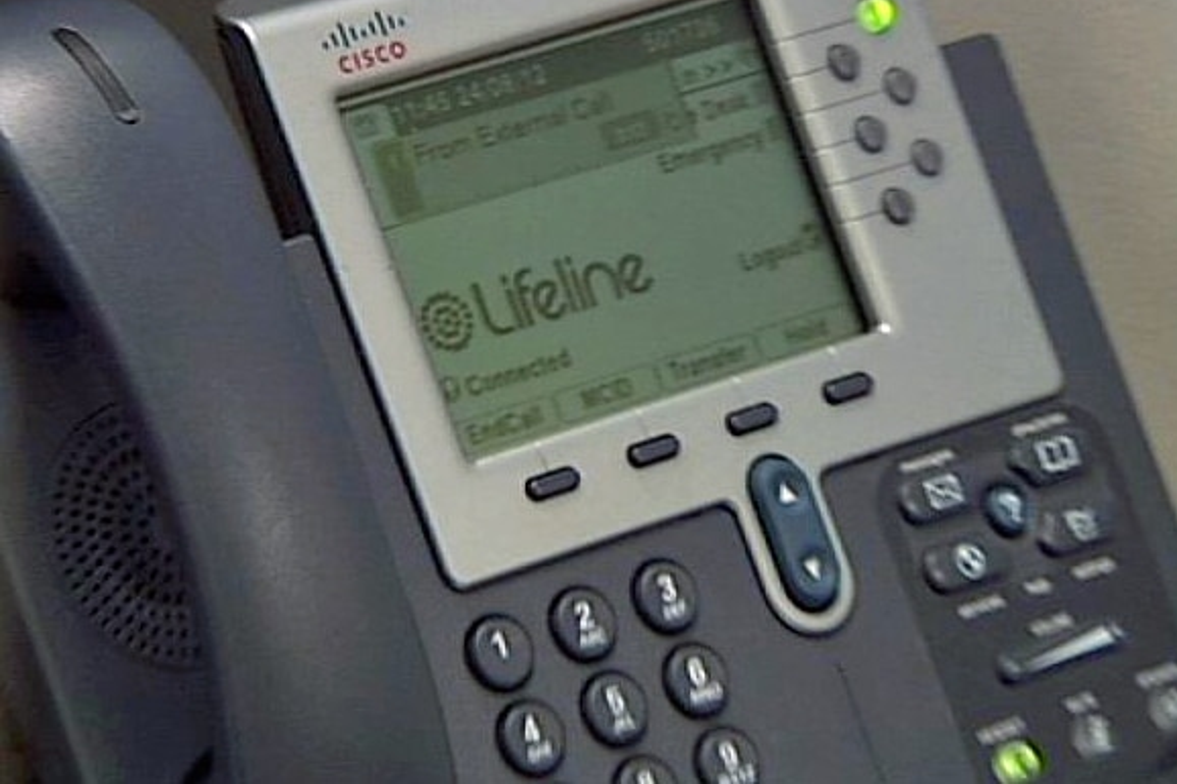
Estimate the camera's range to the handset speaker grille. Its depth is about 73.9 cm.
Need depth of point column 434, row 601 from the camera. Point column 434, row 601 sits about 73.9 cm away.
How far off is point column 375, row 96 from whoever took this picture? Close to 76.2 cm.
